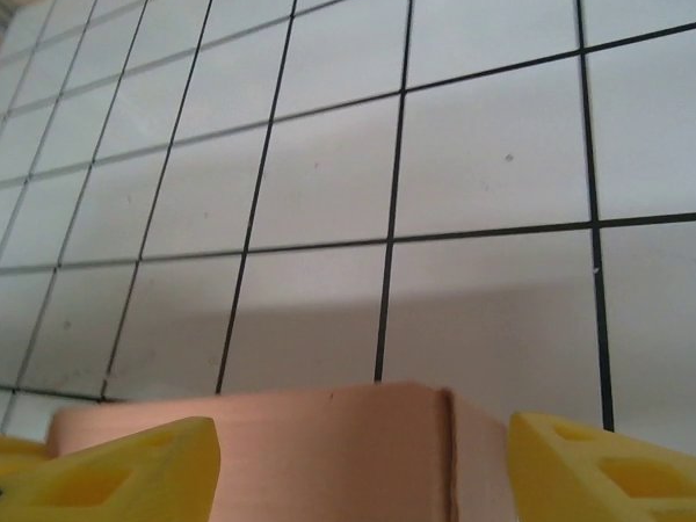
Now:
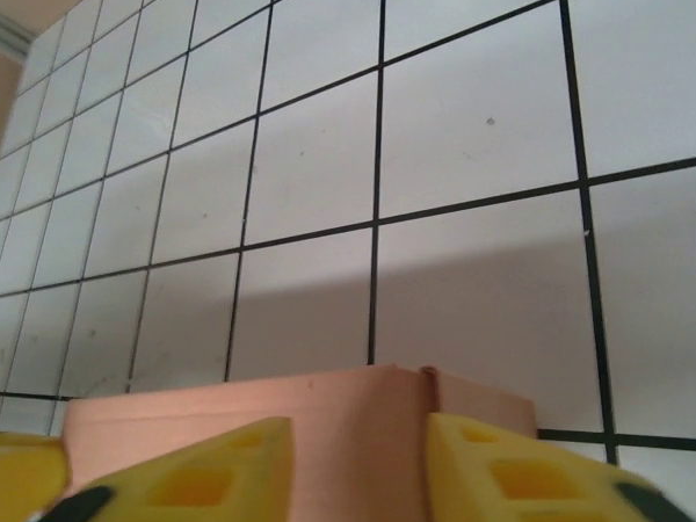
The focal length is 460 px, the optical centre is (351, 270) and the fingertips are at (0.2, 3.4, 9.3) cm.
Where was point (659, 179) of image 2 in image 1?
[664, 228]
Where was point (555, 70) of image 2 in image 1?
[572, 118]
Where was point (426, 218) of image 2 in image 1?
[442, 241]
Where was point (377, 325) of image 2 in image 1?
[386, 344]
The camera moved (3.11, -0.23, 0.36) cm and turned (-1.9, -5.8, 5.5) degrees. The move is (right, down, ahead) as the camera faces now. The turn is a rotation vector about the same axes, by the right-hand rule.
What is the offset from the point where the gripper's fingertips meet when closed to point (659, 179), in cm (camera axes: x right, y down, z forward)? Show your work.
Same point in image 1: (664, 228)
Lens distortion: small
Without the rotation = (664, 228) rotated by (1.9, 5.8, -5.5) degrees = (732, 174)
Disparity in x = 732 − 659 = 73 px
Pixels from centre = 732 − 351 = 381 px
Depth = (focal length × move right − pixels from centre × move ahead) / disparity = (460 × 3.11 − 381 × 0.36) / 73 = (1430.6 − 137.16) / 73 = 1293.44 / 73 = 17.7 cm
Right of the camera ≈ 12.0 cm
Down from the camera ≈ -3.6 cm
Offset = (right, down, depth) − fingertips = (12.0, -3.6, 17.7) − (0.2, 3.4, 9.3) = (11.8, -7.0, 8.4) cm
Would the fingertips close on that exact spot? no
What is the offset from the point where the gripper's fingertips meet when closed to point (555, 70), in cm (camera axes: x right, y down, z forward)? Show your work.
Same point in image 1: (572, 118)
Lens distortion: small
Without the rotation = (572, 118) rotated by (1.9, 5.8, -5.5) degrees = (618, 68)
Disparity in x = 618 − 555 = 63 px
Pixels from centre = 618 − 351 = 267 px
Depth = (focal length × move right − pixels from centre × move ahead) / disparity = (460 × 3.11 − 267 × 0.36) / 63 = (1430.6 − 96.12) / 63 = 1334.48 / 63 = 21.2 cm
Right of the camera ≈ 9.5 cm
Down from the camera ≈ -9.3 cm
Offset = (right, down, depth) − fingertips = (9.5, -9.3, 21.2) − (0.2, 3.4, 9.3) = (9.3, -12.7, 11.9) cm
Would the fingertips close on that exact spot? no
